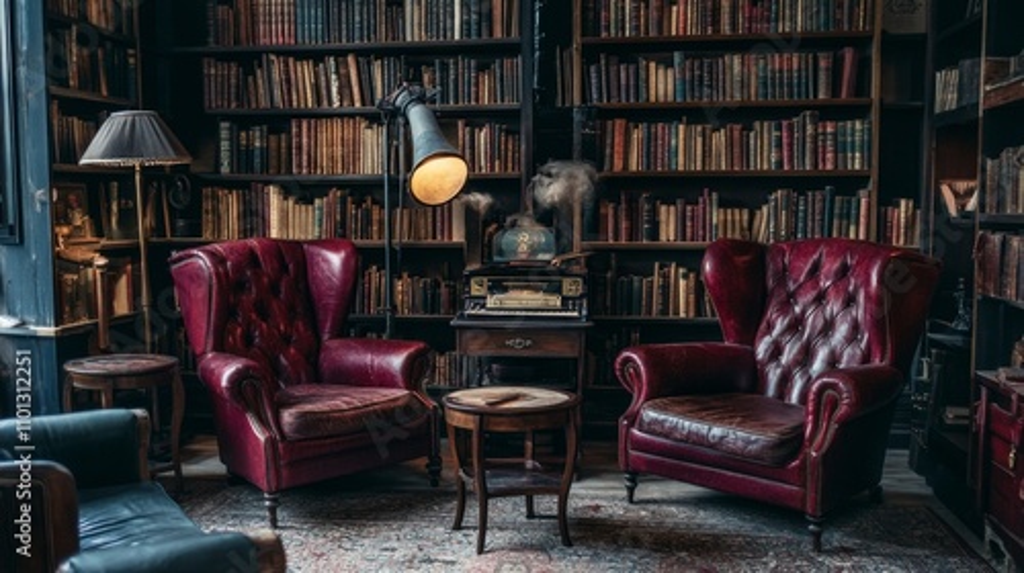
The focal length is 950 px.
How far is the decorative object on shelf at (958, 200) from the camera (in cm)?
417.2
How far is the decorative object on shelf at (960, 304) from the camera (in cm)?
410.9
